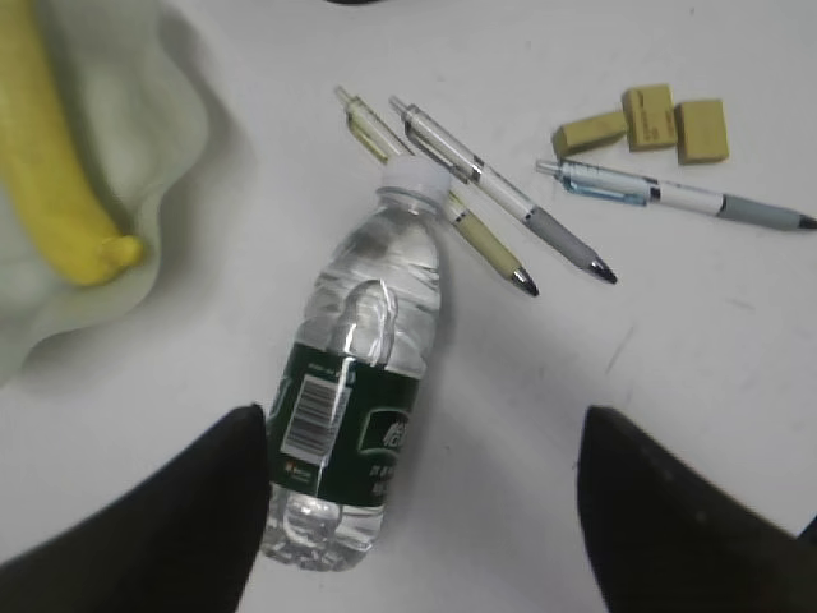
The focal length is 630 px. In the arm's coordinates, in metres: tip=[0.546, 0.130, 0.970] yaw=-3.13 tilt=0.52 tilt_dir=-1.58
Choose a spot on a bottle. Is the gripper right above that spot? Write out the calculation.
Bottle: at (358, 408)
Where the gripper would land: (411, 419)
Offset right in the image: about -0.021 m
Offset up in the image: about 0.004 m
Image right, in the arm's axes = (cos(yaw), sin(yaw)) = (cos(-3.13), sin(-3.13)) = (-1.000, -0.012)
Image up, in the arm's axes = (-sin(yaw), cos(yaw)) = (0.012, -1.000)
Move = offset right * image right + offset up * image up = -0.021 * (-1.000, -0.012) + 0.004 * (0.012, -1.000) = (0.021, -0.004) m
Target = tip + move = (0.546, 0.130) + (0.021, -0.004) = (0.567, 0.126) m
Length of the move = sqrt(0.021^2 + (-0.004)^2) = 0.021 m
Lined up (within 0.02 m)? 0.021 >= 0.02, so no
